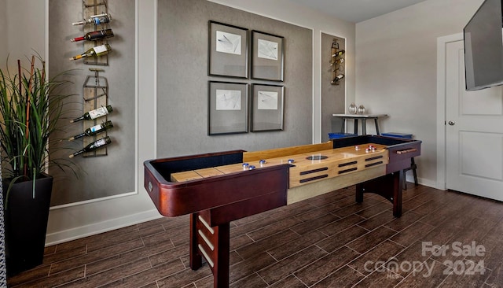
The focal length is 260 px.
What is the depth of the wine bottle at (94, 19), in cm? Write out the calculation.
Endpoints: (71, 24), (111, 16)
Real span ≈ 36.7 cm
Span in pixels = √((111 − 71)² + (24 − 16)²) = 41 px
Depth = focal length × real span / span in pixels = 260 × 36.7 / 41 = 232.7 cm
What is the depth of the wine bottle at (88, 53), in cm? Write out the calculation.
Endpoints: (69, 59), (111, 48)
Real span ≈ 40.0 cm
Span in pixels = √((111 − 69)² + (59 − 48)²) = 43 px
Depth = focal length × real span / span in pixels = 260 × 40.0 / 43 = 241.9 cm
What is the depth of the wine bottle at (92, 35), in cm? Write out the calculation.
Endpoints: (70, 40), (113, 32)
Real span ≈ 39.4 cm
Span in pixels = √((113 − 70)² + (40 − 32)²) = 44 px
Depth = focal length × real span / span in pixels = 260 × 39.4 / 44 = 232.8 cm
